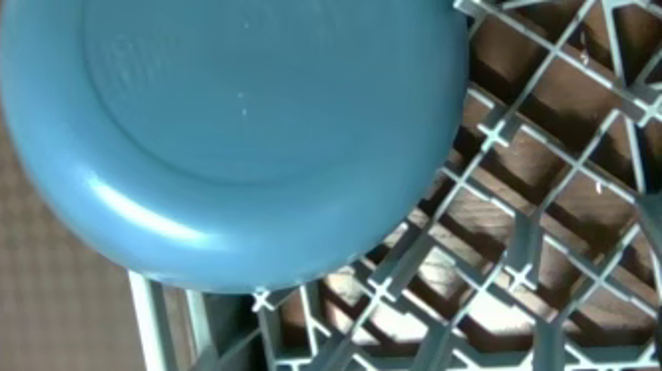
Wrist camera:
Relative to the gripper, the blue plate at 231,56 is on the left.
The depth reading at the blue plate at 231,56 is 0.239 m.
